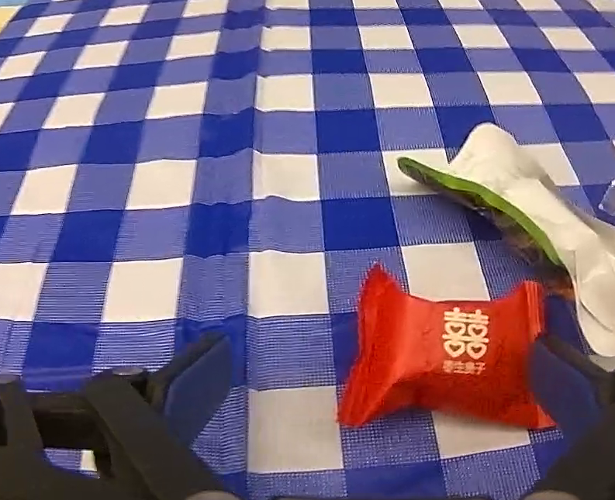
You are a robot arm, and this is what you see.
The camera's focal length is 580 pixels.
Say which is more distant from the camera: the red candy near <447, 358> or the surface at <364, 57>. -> Looks like the surface at <364, 57>.
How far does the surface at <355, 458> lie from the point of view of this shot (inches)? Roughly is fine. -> Its depth is about 6 in.
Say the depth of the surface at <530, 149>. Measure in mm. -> The camera is 241 mm from the surface at <530, 149>.
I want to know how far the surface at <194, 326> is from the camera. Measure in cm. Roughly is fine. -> Somewhere near 19 cm.
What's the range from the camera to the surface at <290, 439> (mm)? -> 164 mm.
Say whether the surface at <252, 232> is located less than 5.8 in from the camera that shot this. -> no
